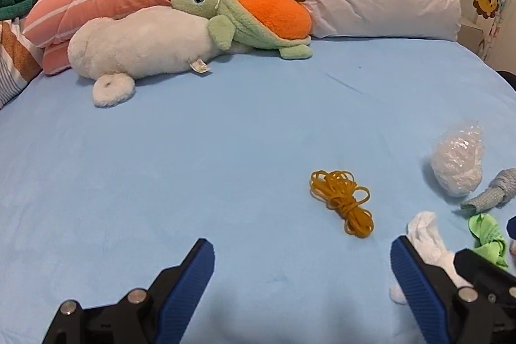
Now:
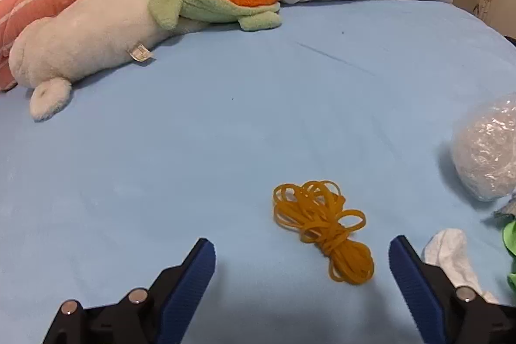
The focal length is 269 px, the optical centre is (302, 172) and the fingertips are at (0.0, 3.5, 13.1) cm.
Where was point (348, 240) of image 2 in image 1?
[358, 207]
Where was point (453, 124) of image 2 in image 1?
[433, 141]
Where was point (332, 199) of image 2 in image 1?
[349, 183]
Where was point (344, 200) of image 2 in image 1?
[356, 184]
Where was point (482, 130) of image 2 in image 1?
[450, 145]
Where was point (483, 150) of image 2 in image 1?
[451, 159]
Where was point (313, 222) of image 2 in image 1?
[336, 194]
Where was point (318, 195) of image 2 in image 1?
[339, 180]
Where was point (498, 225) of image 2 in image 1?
[465, 216]
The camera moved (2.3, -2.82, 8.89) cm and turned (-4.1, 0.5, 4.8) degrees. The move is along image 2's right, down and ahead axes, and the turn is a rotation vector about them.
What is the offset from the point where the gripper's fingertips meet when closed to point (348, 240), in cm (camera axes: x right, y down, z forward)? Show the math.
In image 1: (358, 207)
Lens distortion: small
Corrected for the turn = (358, 207) rotated by (4.1, -0.5, -4.8) degrees = (357, 183)
Parallax in y = 183 - 240 = -57 px
Pixels from centre = 183 - 172 = 11 px
Depth = (focal length * move down - pixels from centre * move ahead) / parallax = (269 * (-2.82) - 11 * 8.89) / (-57) = (-758.58 - 97.79) / (-57) = -856.37 / (-57) = 15.0 cm
Right of the camera: about 2.7 cm
Down from the camera: about 4.0 cm
From the fingertips = (right, down, depth) - fingertips = (2.7, 4.0, 15.0) - (0.0, 3.5, 13.1) = (2.7, 0.5, 1.9) cm
Would closing now pinch that exact spot? no
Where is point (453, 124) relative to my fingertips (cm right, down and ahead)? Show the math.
In image 1: (433, 141)
Lens distortion: too large to triangulate
Depth by eye: about 22.7 cm
Right of the camera: about 14.6 cm
Down from the camera: about -4.6 cm
From the fingertips = (right, down, depth) - fingertips = (14.6, -4.6, 22.7) - (0.0, 3.5, 13.1) = (14.6, -8.1, 9.6) cm
Would closing now pinch that exact spot? no
